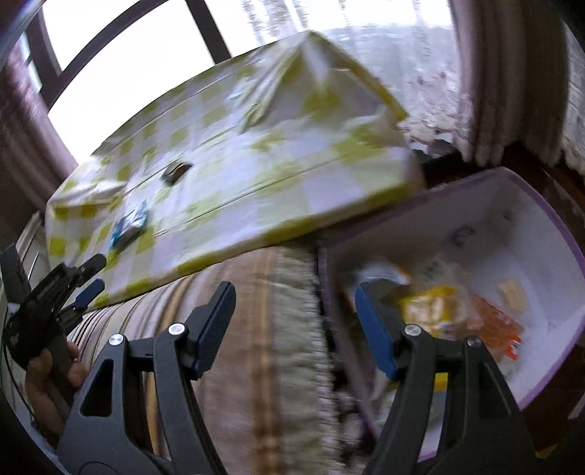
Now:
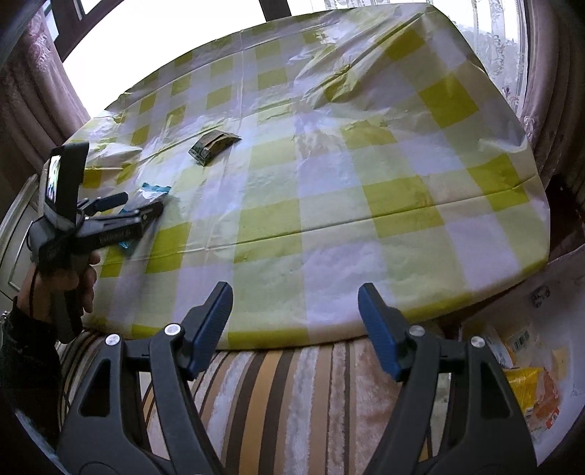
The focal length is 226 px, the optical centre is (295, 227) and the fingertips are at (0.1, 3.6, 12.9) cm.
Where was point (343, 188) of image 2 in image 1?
[248, 178]
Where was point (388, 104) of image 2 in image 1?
[286, 117]
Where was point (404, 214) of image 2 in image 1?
[277, 183]
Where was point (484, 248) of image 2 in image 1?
[331, 189]
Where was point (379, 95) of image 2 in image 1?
[280, 112]
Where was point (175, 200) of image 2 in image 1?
[152, 212]
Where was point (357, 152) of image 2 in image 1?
[260, 156]
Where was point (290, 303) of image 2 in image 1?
[210, 242]
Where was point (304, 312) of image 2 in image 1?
[216, 244]
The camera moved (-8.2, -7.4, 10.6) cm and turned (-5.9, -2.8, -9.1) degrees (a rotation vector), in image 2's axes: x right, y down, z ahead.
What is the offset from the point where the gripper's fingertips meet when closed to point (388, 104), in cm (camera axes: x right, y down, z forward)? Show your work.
Same point in image 1: (286, 117)
Lens distortion: too large to triangulate
Depth ≈ 23.2 cm
Right of the camera ≈ 11.5 cm
Down from the camera ≈ -15.3 cm
Offset = (right, down, depth) - fingertips = (11.5, -15.3, 23.2) - (0.1, 3.6, 12.9) = (11.4, -18.9, 10.3) cm
Is that point where the fingertips would close? no
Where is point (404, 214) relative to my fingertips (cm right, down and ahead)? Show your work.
Same point in image 1: (277, 183)
Lens distortion: too large to triangulate
Depth ≈ 16.1 cm
Right of the camera ≈ 8.5 cm
Down from the camera ≈ -1.0 cm
Offset = (right, down, depth) - fingertips = (8.5, -1.0, 16.1) - (0.1, 3.6, 12.9) = (8.4, -4.6, 3.2) cm
Is that point where the fingertips would close? no
